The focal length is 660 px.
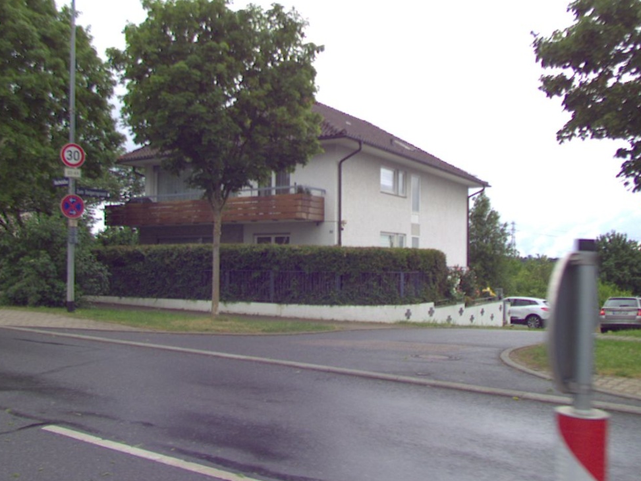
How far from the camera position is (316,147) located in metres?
16.8

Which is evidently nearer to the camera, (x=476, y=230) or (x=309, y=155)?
(x=309, y=155)

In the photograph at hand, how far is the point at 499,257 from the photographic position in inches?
1731

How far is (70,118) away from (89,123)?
1.95 m

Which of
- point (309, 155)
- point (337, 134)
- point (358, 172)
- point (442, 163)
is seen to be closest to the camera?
point (309, 155)

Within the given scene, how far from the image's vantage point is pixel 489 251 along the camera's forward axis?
42.9 meters

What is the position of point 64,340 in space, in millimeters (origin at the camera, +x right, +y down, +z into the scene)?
(-4593, 1740, 11698)

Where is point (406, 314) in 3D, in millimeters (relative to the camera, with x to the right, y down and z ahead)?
(2630, 2202, 20100)

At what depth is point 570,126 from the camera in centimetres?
1185

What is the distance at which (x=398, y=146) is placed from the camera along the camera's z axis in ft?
109

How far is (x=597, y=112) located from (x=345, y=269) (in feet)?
31.6

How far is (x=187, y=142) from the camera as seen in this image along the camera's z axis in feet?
48.3

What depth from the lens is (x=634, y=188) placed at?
11.1m

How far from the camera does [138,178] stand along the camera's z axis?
105ft

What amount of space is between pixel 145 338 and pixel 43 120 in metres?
10.5

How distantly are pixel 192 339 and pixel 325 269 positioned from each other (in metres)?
7.62

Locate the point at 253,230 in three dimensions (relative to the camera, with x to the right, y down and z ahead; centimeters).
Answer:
(-276, -37, 2675)

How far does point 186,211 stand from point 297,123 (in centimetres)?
1184

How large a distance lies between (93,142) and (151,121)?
10.8m

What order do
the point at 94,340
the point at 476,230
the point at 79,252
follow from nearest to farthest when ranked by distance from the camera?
the point at 94,340 < the point at 79,252 < the point at 476,230

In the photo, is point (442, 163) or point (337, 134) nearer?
point (337, 134)

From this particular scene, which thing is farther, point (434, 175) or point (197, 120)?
point (434, 175)

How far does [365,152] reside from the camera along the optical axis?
2615cm
